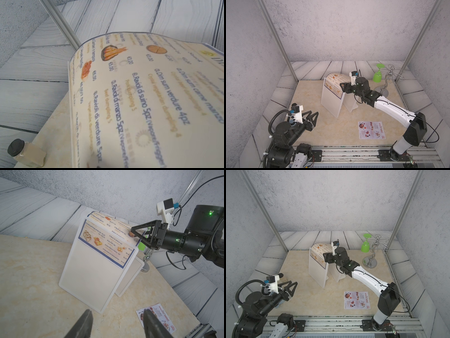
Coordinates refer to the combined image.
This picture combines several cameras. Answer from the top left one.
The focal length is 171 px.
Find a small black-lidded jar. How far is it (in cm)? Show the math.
Position in the image: (26, 152)
Opposite edges: (10, 144), (44, 162)
Apparent size = sqrt((44 - 10)**2 + (162 - 144)**2) = 38 px
Actual size ~ 10.3 cm
Distance = focal length * actual size / apparent size = 171 * 10.3 / 38 = 46.4 cm
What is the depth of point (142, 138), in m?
0.104
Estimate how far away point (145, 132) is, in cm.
10.6
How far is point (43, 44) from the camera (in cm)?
64.0
